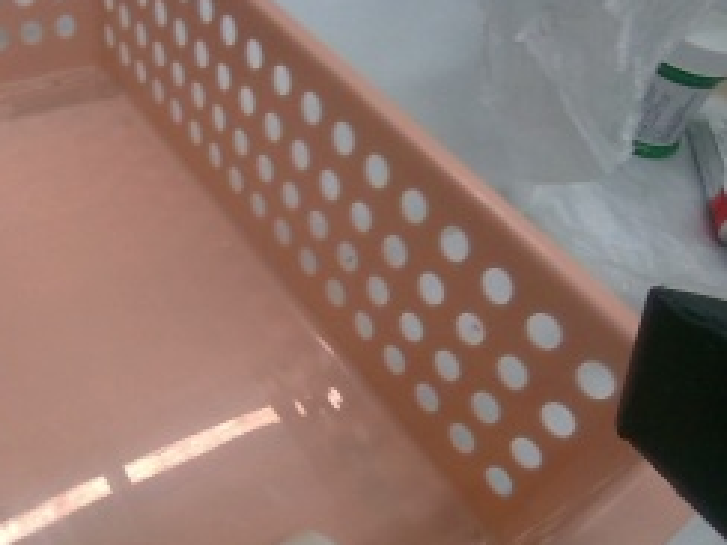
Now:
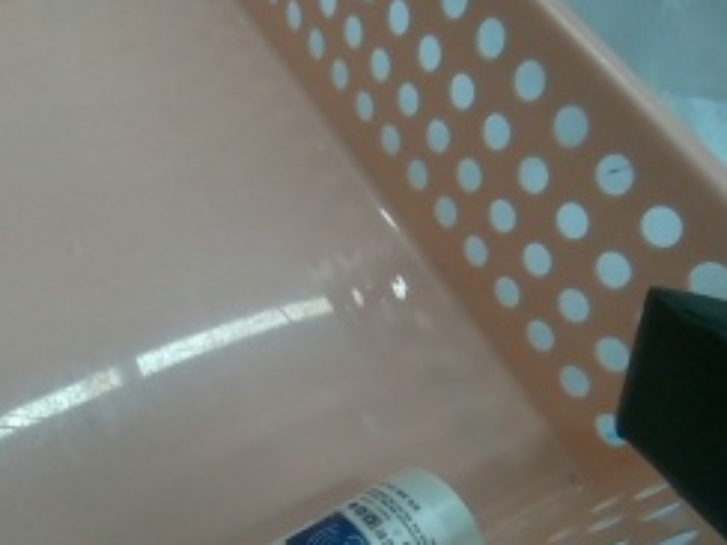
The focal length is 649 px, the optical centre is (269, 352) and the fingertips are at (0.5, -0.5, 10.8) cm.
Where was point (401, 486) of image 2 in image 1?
out of view
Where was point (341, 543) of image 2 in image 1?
out of view
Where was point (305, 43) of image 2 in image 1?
[226, 178]
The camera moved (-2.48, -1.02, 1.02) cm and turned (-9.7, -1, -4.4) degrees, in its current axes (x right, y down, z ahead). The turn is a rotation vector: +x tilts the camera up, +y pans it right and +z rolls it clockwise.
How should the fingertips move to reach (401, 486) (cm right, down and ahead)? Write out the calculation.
In image 1: out of view, so can't triangulate
Estimated depth ≈ 14.5 cm
Right of the camera = (x − centre x) × depth / focal length = (401 − 269) × 14.5 / 649 = 2.9 cm
Down from the camera = (y − centre y) × depth / focal length = (486 − 352) × 14.5 / 649 = 3.0 cm
From the fingertips = (right, down, depth) − fingertips = (2.9, 3.0, 14.5) − (0.5, -0.5, 10.8) = (2.4, 3.5, 3.7) cm
Would closing now pinch that exact spot? no
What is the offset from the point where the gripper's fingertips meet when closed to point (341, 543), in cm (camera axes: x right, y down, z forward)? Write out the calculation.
In image 1: out of view, so can't triangulate
Estimated depth ≈ 13.4 cm
Right of the camera = (x − centre x) × depth / focal length = (341 − 269) × 13.4 / 649 = 1.5 cm
Down from the camera = (y − centre y) × depth / focal length = (543 − 352) × 13.4 / 649 = 3.9 cm
From the fingertips = (right, down, depth) − fingertips = (1.5, 3.9, 13.4) − (0.5, -0.5, 10.8) = (1.0, 4.4, 2.6) cm
Would closing now pinch that exact spot? no
